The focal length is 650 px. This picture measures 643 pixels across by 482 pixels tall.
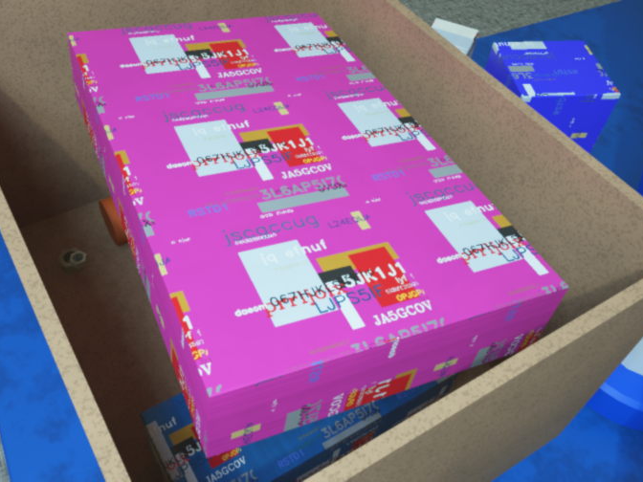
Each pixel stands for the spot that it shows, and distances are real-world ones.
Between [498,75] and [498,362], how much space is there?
22.1cm

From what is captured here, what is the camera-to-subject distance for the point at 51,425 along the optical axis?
1.554ft

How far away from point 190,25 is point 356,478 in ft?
1.15

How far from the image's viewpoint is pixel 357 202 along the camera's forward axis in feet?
1.17

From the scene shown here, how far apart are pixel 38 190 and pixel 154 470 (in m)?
0.27

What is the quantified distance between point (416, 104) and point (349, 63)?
0.193 ft

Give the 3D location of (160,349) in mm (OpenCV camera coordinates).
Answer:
(-128, 86, 518)

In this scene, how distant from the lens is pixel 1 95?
0.49m

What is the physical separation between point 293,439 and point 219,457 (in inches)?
1.81

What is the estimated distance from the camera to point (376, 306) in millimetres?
305

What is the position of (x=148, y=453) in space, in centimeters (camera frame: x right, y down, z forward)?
(-12.3, 15.2, 46.3)

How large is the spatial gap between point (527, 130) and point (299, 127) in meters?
0.14

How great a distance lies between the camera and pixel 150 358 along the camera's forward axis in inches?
20.16

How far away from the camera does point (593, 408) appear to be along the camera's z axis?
512 mm

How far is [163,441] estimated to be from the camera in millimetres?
394

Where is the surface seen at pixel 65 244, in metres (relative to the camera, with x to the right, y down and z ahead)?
(-0.228, 0.003, 0.577)

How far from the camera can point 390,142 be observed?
403mm

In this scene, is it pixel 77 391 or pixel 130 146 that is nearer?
pixel 77 391

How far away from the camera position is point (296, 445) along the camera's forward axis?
1.317ft
